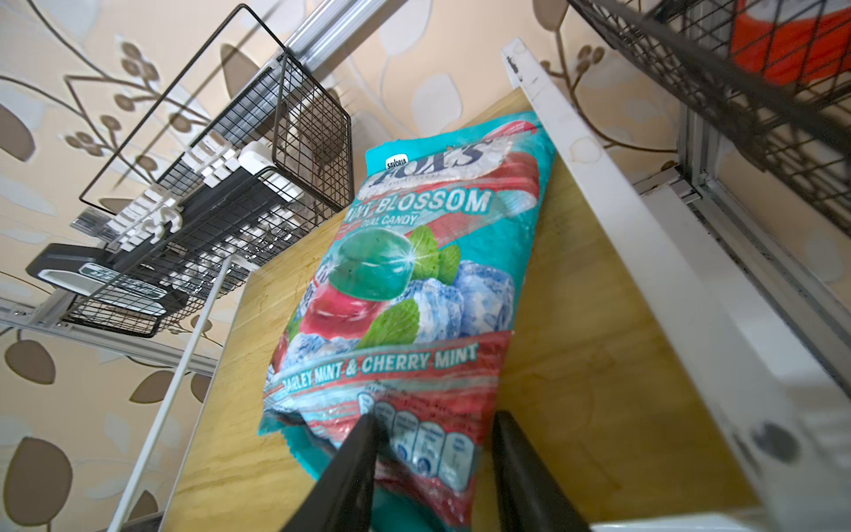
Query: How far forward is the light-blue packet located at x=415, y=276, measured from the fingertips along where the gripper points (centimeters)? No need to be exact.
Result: approximately 3 cm
